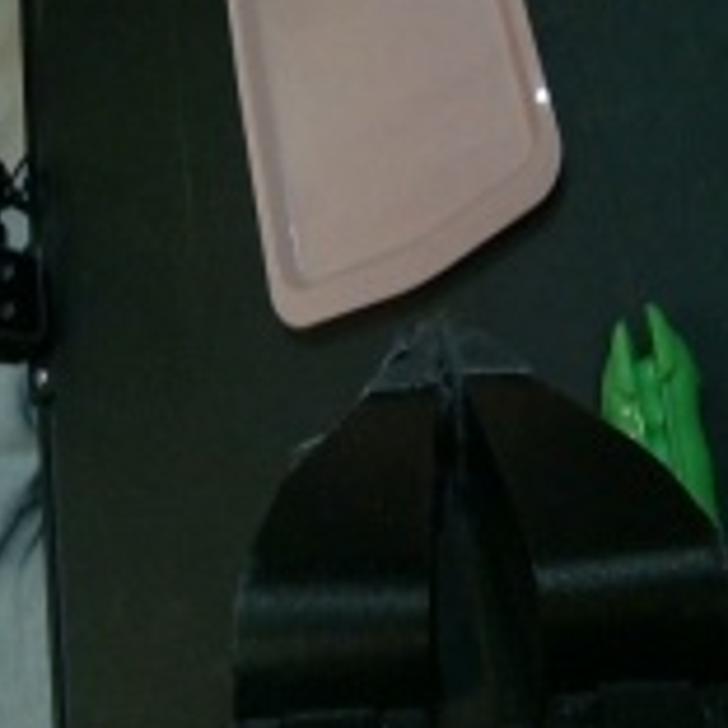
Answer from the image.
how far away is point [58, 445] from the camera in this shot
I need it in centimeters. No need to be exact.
42 centimeters

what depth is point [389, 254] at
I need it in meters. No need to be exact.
0.35 meters

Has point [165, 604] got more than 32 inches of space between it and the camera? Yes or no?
no

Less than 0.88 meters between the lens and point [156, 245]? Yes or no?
yes

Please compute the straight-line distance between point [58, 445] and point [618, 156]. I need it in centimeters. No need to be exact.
32 centimeters

